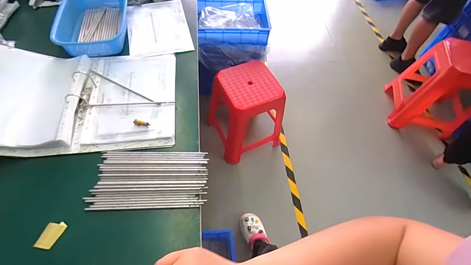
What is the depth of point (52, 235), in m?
0.505
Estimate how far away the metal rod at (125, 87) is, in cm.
71.4
